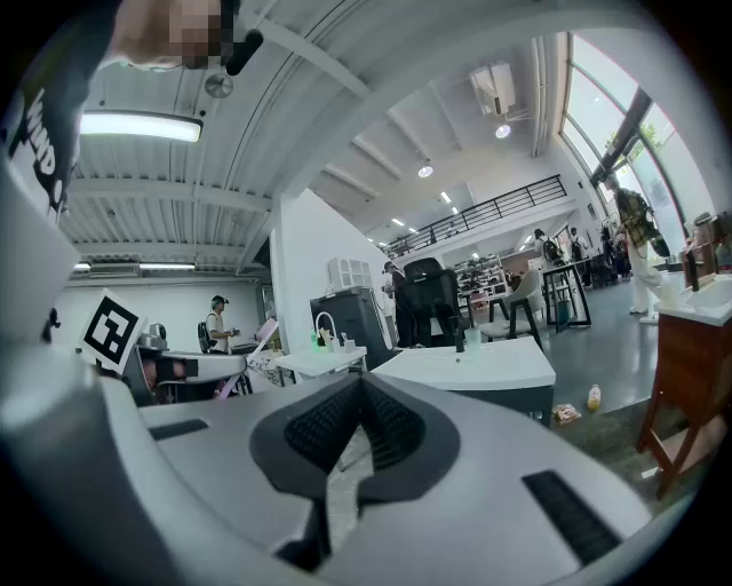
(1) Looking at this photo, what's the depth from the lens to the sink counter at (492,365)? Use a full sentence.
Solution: In camera coordinates, the sink counter at (492,365) has a depth of 0.53 m.
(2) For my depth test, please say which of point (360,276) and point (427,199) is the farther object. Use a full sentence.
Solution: Between point (360,276) and point (427,199), the more distant from the lens is point (427,199).
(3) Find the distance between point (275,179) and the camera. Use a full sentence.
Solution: Relative to the camera, point (275,179) sits at a depth of 1.85 m.
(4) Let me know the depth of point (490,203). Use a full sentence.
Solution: In this image, the depth of point (490,203) is roughly 4.77 m.
